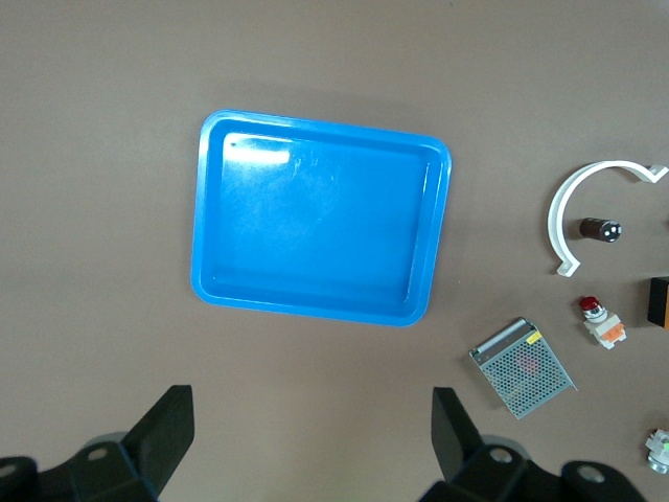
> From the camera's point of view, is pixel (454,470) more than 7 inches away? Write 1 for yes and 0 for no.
0
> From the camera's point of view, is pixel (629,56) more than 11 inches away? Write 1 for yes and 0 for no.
1
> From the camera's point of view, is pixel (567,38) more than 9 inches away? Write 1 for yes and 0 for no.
1
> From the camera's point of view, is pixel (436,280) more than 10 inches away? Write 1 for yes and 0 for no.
1
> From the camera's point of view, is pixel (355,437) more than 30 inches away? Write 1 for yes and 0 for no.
0
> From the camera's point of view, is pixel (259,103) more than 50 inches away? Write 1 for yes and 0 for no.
0
